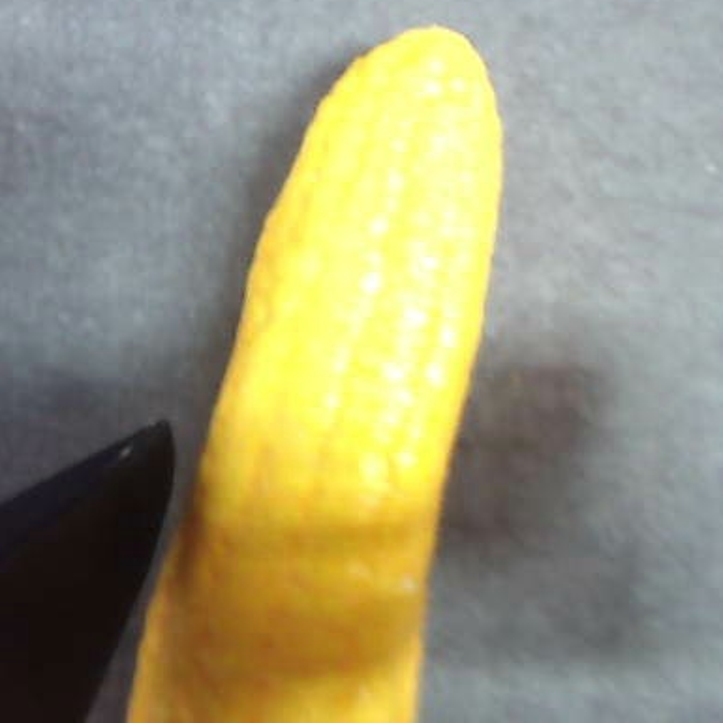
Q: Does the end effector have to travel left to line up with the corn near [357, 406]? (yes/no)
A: Yes
